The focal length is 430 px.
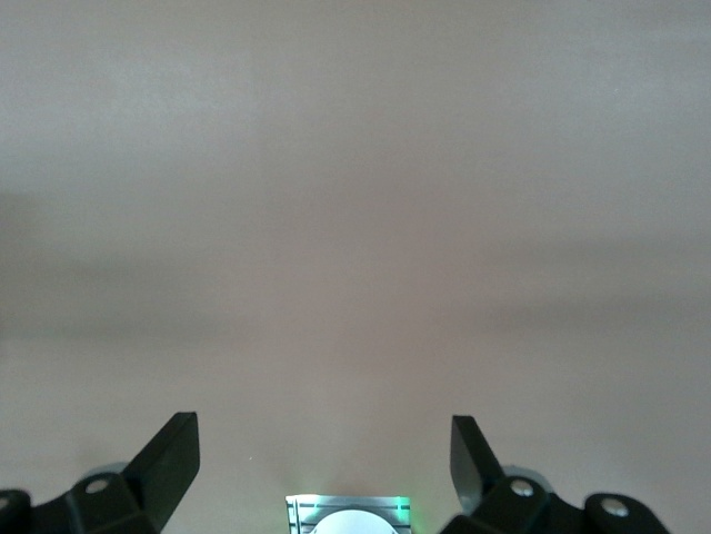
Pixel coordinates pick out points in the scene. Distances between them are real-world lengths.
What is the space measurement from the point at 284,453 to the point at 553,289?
46.1 cm

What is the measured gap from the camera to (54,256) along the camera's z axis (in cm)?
59.8

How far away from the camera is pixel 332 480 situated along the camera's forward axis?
66.9 cm

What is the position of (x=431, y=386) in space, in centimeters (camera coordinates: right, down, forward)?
(10.4, 16.8, 61.3)

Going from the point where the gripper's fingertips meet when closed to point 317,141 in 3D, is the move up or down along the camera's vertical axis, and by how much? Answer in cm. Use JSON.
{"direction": "up", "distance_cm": 21.7}

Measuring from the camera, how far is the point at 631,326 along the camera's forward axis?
569mm

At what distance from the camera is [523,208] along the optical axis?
0.54 metres

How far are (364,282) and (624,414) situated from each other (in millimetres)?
415

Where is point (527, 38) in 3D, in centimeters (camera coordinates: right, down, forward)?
(19.3, -26.3, 48.6)

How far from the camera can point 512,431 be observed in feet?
2.04

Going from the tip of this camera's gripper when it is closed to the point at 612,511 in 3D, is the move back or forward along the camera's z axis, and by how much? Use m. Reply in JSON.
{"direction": "back", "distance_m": 0.070}

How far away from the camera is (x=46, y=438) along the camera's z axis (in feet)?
2.25

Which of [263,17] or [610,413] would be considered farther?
[610,413]

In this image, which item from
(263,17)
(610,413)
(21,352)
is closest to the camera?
(263,17)

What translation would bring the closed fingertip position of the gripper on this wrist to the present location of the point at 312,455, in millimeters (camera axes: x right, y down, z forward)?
(-59, 227, 495)

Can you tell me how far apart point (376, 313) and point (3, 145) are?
0.54m

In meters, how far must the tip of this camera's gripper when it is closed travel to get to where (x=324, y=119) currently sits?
0.44

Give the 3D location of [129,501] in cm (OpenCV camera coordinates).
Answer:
(-5.6, 5.7, 10.4)

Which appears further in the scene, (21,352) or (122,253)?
(21,352)

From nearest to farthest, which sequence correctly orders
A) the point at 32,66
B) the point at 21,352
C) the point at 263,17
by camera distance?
the point at 263,17
the point at 32,66
the point at 21,352

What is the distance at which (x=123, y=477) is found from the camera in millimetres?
113

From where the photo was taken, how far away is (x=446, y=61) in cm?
49.8

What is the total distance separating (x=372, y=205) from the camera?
1.801ft

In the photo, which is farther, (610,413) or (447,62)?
(610,413)

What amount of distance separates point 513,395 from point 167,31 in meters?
0.65

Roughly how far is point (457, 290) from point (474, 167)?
161 mm

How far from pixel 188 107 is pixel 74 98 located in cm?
14.7
